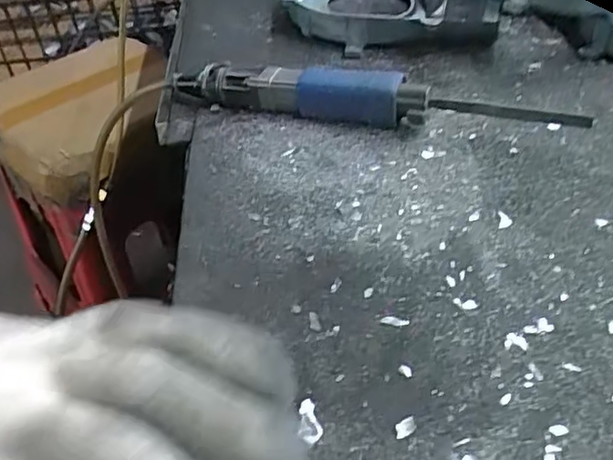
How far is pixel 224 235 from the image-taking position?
0.368 metres

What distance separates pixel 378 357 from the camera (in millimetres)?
299

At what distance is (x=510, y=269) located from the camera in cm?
33.0

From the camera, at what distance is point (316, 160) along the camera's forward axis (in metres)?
0.410

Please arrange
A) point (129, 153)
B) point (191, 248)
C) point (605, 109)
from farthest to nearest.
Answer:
1. point (129, 153)
2. point (605, 109)
3. point (191, 248)

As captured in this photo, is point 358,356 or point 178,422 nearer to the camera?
point 178,422

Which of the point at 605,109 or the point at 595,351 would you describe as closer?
the point at 595,351

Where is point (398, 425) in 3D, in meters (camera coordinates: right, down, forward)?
(0.039, 0.084, 0.271)

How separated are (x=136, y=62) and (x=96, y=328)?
850mm

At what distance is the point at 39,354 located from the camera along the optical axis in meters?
0.197

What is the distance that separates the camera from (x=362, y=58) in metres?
0.517

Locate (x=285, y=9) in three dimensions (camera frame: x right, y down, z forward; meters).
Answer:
(-0.019, -0.193, 0.556)

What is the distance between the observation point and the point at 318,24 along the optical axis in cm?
54.4

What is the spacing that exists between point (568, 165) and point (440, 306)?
13.8 centimetres

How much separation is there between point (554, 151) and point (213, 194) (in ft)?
0.703

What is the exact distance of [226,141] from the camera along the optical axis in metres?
0.439

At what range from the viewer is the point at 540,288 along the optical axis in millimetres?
318

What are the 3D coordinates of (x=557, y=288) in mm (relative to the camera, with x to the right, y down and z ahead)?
(126, 29, 317)

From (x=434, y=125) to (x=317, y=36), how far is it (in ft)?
0.575

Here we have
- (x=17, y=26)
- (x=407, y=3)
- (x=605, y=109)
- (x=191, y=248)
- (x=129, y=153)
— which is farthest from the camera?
(x=17, y=26)

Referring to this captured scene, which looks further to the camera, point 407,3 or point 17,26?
point 17,26

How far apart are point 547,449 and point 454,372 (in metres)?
0.051

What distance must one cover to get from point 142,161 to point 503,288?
78.2 centimetres
